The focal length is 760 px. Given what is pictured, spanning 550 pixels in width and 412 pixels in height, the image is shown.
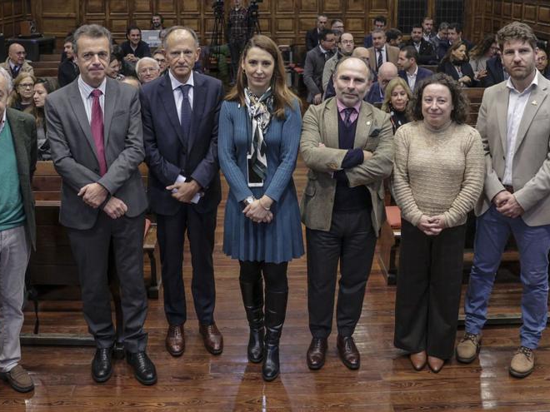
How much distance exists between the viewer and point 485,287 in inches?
139

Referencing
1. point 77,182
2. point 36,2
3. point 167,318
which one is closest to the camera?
point 77,182

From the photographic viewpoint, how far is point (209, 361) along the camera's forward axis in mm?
3537

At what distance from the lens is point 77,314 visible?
13.3ft

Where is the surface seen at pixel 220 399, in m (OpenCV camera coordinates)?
(-0.23, 0.82, 3.22)

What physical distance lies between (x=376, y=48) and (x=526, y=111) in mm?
5292

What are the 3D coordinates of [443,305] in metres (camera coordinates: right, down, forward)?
(0.75, 0.44, 3.38)

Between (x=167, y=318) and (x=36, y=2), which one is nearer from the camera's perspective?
(x=167, y=318)

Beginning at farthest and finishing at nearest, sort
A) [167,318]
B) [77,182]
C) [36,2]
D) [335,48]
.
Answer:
[36,2] → [335,48] → [167,318] → [77,182]

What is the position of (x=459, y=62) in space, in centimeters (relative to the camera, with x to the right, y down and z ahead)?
(193, -150, 800)

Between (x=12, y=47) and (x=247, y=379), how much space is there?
549 centimetres

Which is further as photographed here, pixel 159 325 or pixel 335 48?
pixel 335 48

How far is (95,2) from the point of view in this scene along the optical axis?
43.8 ft

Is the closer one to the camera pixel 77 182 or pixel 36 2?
pixel 77 182

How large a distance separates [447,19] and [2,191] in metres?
11.7

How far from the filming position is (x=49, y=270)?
3624 millimetres

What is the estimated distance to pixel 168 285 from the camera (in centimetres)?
351

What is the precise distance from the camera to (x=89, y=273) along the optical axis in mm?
3251

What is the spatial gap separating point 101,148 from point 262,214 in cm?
72

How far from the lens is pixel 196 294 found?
3585 millimetres

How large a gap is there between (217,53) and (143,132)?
920cm

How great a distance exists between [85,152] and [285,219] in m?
0.87

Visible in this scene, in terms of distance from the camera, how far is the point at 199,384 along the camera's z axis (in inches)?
131
